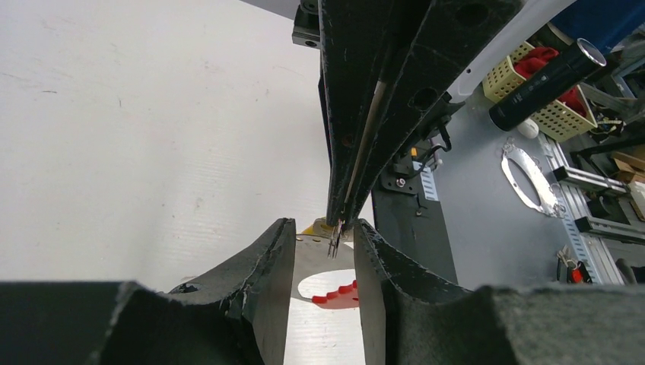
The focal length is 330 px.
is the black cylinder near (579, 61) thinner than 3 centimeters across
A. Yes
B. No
B.
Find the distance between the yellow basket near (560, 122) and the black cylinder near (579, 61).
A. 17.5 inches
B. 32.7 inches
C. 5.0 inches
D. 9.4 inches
D.
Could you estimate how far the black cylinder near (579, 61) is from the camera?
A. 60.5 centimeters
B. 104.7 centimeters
A.
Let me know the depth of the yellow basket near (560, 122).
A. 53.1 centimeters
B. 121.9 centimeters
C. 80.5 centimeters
C.
